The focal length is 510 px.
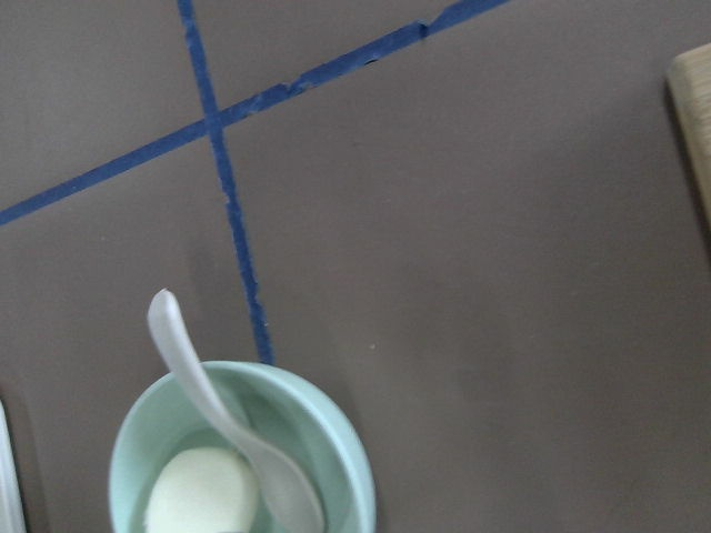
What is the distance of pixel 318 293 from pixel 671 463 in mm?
180

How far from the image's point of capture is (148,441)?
26.2cm

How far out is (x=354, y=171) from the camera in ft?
0.88

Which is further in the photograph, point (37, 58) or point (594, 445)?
point (37, 58)

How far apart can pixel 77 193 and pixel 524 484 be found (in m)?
0.32

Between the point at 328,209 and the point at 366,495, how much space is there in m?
0.14

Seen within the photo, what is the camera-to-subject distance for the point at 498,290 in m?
0.24

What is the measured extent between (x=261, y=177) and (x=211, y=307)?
0.268 feet

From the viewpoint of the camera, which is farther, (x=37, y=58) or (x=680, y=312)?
(x=37, y=58)

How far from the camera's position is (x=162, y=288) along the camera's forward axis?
12.35 inches

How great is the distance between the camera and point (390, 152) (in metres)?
0.26

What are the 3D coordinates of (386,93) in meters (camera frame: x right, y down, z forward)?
(0.015, -0.087, 0.260)

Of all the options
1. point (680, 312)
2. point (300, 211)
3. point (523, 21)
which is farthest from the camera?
point (300, 211)

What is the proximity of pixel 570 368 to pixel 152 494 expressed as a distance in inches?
8.32

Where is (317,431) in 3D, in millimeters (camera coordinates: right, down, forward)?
(-19, 81, 249)

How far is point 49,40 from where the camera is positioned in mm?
344

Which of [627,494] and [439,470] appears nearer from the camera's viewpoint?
[627,494]

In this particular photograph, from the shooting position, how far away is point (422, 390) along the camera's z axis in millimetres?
257

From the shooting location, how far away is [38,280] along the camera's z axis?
13.88 inches

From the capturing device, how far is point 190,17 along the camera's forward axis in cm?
30.2

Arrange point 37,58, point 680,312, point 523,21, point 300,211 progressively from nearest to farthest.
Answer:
1. point 680,312
2. point 523,21
3. point 300,211
4. point 37,58

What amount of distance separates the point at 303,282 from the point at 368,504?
11.5 cm

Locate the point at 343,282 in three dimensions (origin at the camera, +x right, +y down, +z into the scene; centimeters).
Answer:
(-0.7, 0.9, 27.1)
